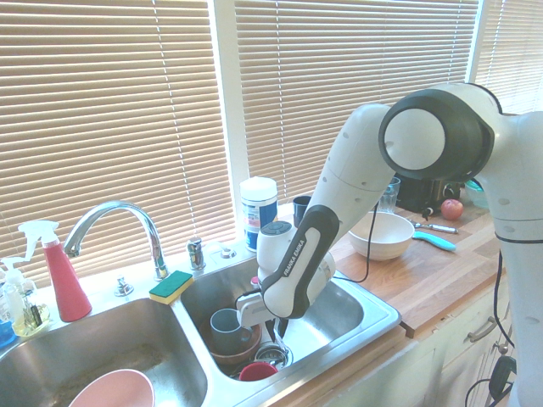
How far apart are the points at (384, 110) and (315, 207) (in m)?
0.179
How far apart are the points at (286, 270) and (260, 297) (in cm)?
21.8
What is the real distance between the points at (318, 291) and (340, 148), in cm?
29.0
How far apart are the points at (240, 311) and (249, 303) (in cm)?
3.0
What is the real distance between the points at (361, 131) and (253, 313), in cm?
49.9
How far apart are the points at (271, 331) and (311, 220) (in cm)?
42.6
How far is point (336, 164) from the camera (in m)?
0.529
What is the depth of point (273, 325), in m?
0.840
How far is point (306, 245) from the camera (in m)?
0.562
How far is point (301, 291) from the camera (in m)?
0.595
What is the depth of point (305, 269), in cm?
57.7
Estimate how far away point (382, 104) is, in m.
0.500
